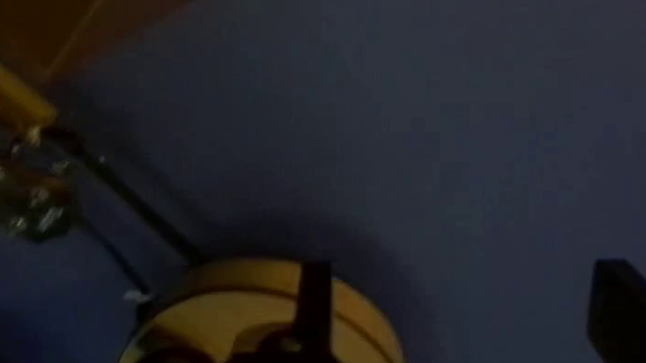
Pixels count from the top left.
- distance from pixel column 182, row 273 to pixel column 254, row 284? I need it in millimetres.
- 145mm.
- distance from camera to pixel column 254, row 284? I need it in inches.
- 23.7in.
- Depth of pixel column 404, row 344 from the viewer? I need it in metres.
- 0.729m.
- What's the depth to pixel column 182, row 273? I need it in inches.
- 28.2in.
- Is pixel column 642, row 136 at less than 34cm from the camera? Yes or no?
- No.
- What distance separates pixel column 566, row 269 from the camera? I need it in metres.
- 0.654m.
